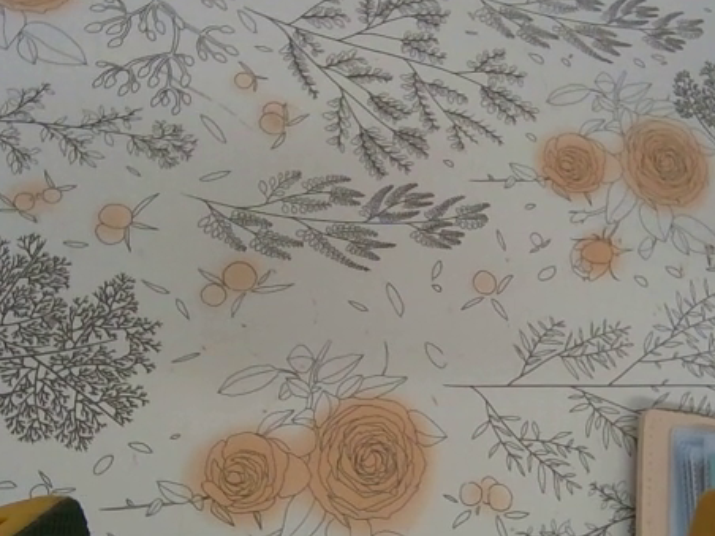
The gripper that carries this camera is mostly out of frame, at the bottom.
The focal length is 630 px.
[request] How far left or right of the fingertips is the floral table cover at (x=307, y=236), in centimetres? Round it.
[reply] 3 to the left
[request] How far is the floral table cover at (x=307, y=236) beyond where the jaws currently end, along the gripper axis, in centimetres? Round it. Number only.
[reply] 15
